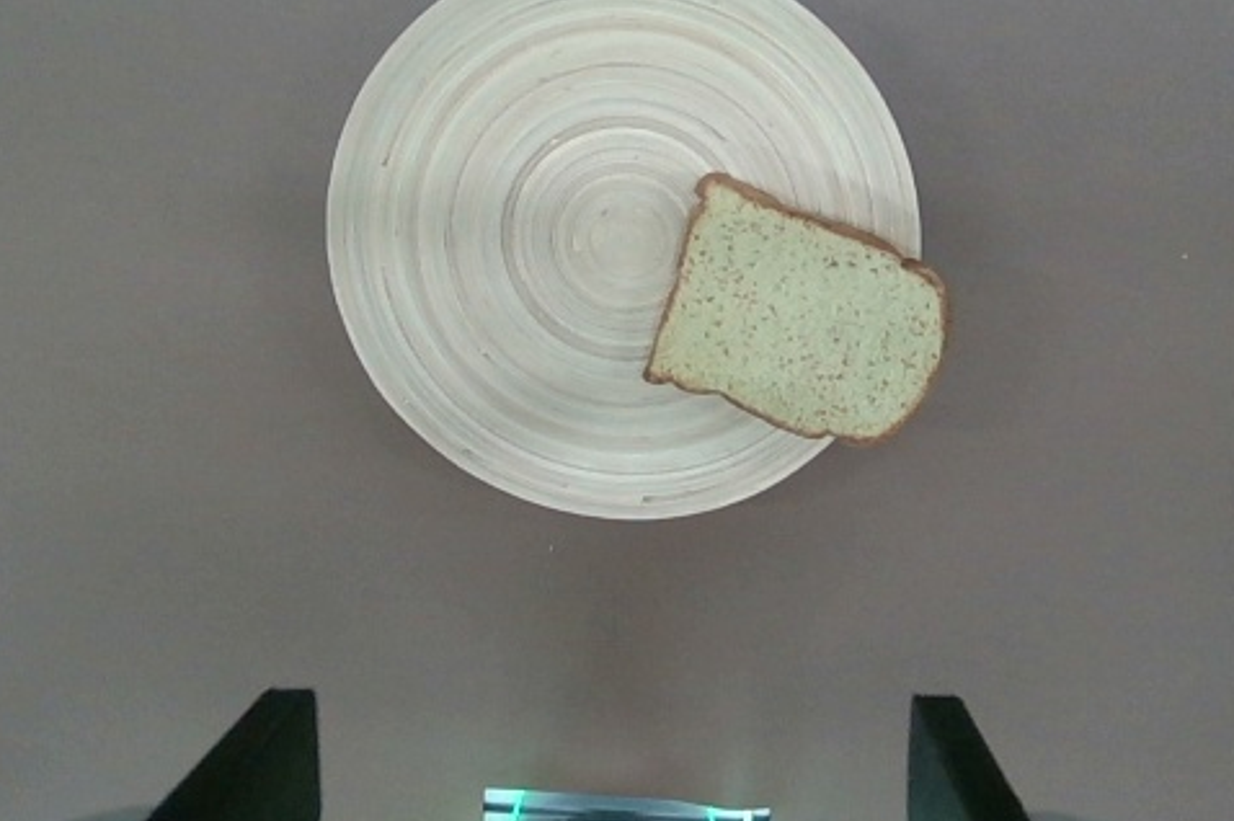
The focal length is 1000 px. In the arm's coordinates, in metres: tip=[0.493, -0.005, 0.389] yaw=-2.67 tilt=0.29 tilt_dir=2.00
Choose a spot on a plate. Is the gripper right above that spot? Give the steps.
Plate: pixel (525, 243)
Spot straight below the gripper: (669, 186)
Error right in the image ~ -0.078 m
Error up in the image ~ -0.029 m
Image right, in the arm's axes = (cos(yaw), sin(yaw)) = (cos(-2.67), sin(-2.67)) = (-0.891, -0.454)
Image up, in the arm's axes = (-sin(yaw), cos(yaw)) = (0.454, -0.891)
Move = error right * image right + error up * image up = -0.078 * (-0.891, -0.454) + (-0.029) * (0.454, -0.891) = (0.056, 0.061) m
Goal = tip + move = (0.493, -0.005) + (0.056, 0.061) = (0.549, 0.056) m
Length of the move = sqrt(0.056**2 + 0.061**2) = 0.083 m
Lined up (within 0.02 m)? 0.083 >= 0.02, so no
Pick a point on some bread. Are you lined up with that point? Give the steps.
Bread: pixel (799, 347)
Spot straight below the gripper: (669, 186)
Error right in the image ~ 0.065 m
Error up in the image ~ -0.075 m
Image right, in the arm's axes = (cos(yaw), sin(yaw)) = (cos(-2.67), sin(-2.67)) = (-0.891, -0.454)
Image up, in the arm's axes = (-sin(yaw), cos(yaw)) = (0.454, -0.891)
Move = error right * image right + error up * image up = 0.065 * (-0.891, -0.454) + (-0.075) * (0.454, -0.891) = (-0.092, 0.037) m
Goal = tip + move = (0.493, -0.005) + (-0.092, 0.037) = (0.401, 0.032) m
Length of the move = sqrt((-0.092)**2 + 0.037**2) = 0.099 m
Lined up (within 0.02 m)? 0.099 >= 0.02, so no
